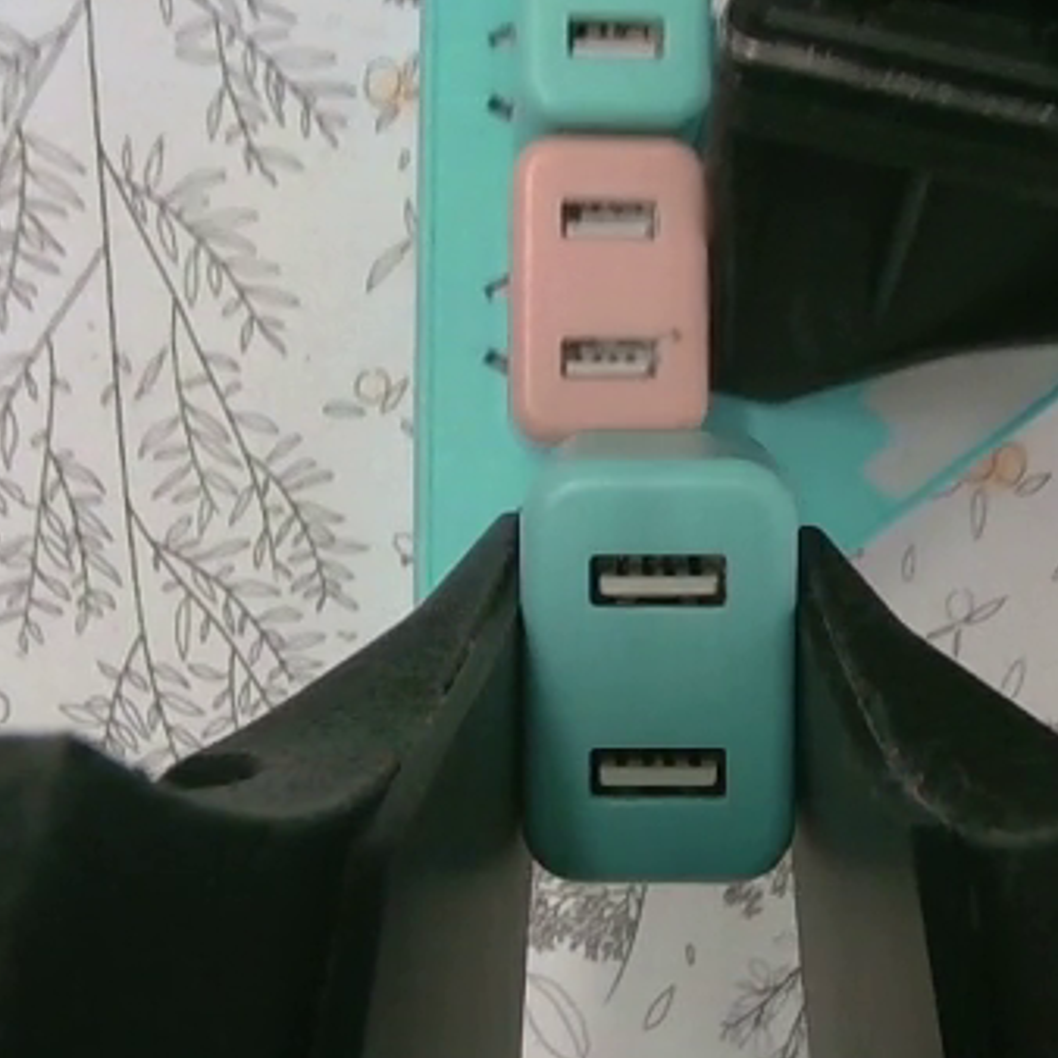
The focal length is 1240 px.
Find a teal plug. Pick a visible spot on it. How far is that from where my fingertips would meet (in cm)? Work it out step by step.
Where the fingertips would meet: at (667, 551), depth ~ 14.9 cm
Teal plug: at (658, 552), depth ~ 11.6 cm
Ahead = object depth - fingertip depth = 11.6 - 14.9 = -3.3 cm
Right of the fingertips ~ 0.0 cm
Down from the fingertips ~ -0.4 cm
Distance = sqrt(ahead**2 + right**2 + down**2) = sqrt((-3.3)**2 + 0.0**2 + (-0.4)**2) = 3.3 cm
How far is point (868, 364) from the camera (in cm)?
18.1
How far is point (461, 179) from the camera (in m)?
0.201
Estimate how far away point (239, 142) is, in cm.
21.9
